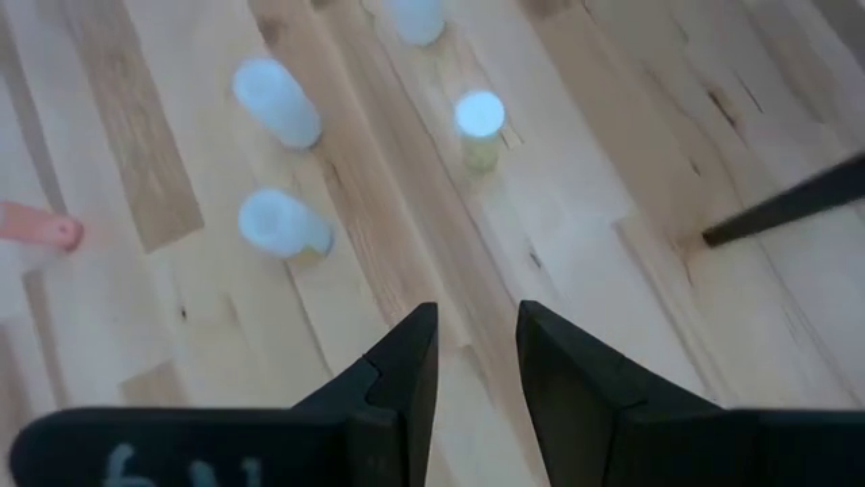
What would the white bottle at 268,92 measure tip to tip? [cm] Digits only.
6.4

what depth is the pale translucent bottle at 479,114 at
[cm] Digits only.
23.1

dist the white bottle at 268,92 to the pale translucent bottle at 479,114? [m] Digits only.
0.120

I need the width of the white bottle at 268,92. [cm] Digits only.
3.2

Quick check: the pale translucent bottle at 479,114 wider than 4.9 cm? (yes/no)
No.

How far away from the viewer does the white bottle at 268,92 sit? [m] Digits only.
0.246

